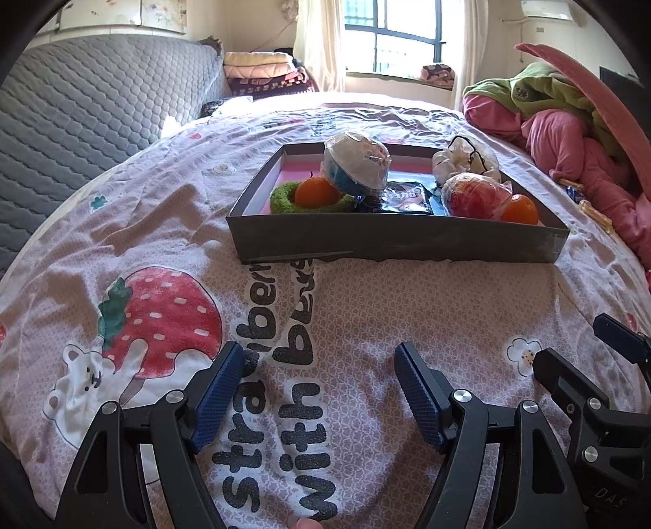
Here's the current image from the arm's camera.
* **nearer to lens (the wrapped red fruit near (474, 195) / the white bag near (464, 157)):** The wrapped red fruit
* **the orange near (315, 191)/the grey cardboard tray near (391, 240) farther from lens:** The orange
* **direct distance the orange near (315, 191)–the wrapped white-and-blue bowl near (356, 163):** 2.0 inches
* **depth margin the dark snack packet near (403, 197) over the wrapped white-and-blue bowl near (356, 163):** 1.3 inches
* **shallower of the surface at (261, 94) and the surface at (291, 334):** The surface at (291, 334)
* **camera depth of the strawberry-print sheet near (163, 318):** 5.2 inches
